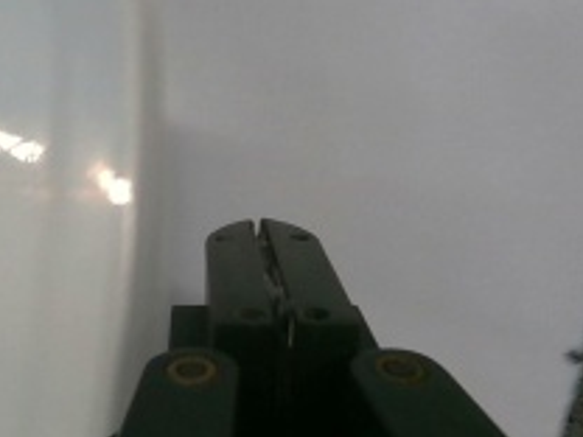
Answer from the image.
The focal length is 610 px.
[request] Can you see whether point (63, 191) or point (276, 410) is farther from the camera?
[reply] point (63, 191)
[request] Can you see whether point (354, 217) or point (360, 376) is farther from the camera?
[reply] point (354, 217)
[request] Can you see whether point (433, 107) or point (228, 247) is farther from the camera?
[reply] point (433, 107)
[request] If you stretched a string from point (309, 194) straight to point (433, 107), how long would it be, in cm?
[reply] 4.0
[request] distance point (228, 247) and point (354, 217)
Give it in cm.
[reply] 6.0
[request] Does the gap between the lens and point (309, 194) exceed 8 cm? Write 1 for yes and 0 for no.
[reply] 1
[request] Point (276, 410) and point (360, 376): distance, in cm?
[reply] 1.4
